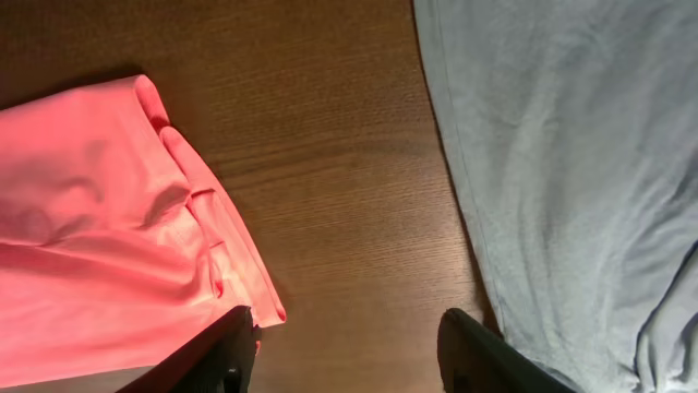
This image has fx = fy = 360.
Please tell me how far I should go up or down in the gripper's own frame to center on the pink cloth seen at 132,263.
0.071 m down

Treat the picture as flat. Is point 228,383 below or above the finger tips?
Below

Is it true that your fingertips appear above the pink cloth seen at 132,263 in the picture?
No

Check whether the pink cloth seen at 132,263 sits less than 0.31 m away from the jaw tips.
Yes

